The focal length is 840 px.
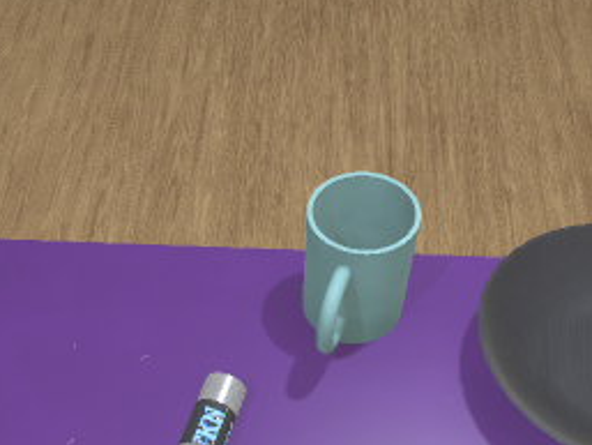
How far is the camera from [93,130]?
81.87 inches

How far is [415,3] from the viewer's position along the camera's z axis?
7.974 ft

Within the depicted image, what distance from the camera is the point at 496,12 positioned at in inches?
94.50

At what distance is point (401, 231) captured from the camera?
54.2 cm

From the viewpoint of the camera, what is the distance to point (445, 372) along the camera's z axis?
539 millimetres

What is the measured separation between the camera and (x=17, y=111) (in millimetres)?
2125

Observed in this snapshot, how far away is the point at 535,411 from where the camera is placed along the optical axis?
499 mm
